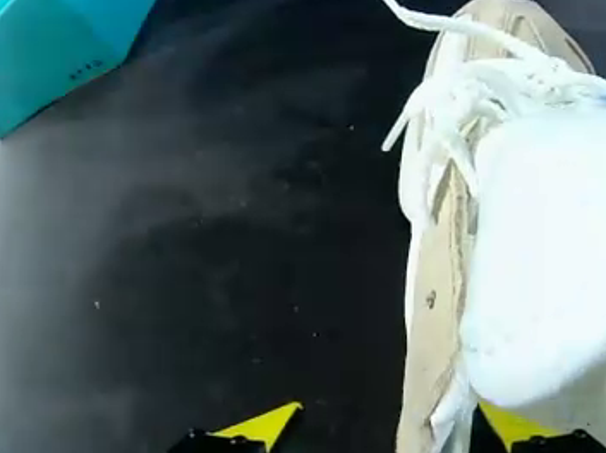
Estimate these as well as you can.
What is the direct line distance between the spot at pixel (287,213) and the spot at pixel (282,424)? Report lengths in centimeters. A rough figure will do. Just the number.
12

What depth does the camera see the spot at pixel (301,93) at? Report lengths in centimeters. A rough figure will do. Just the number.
21

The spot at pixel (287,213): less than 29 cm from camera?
yep

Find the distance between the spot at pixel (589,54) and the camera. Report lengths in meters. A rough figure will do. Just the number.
0.17

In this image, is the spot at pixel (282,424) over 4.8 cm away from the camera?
yep

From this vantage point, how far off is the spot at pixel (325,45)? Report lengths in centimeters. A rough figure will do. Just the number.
22

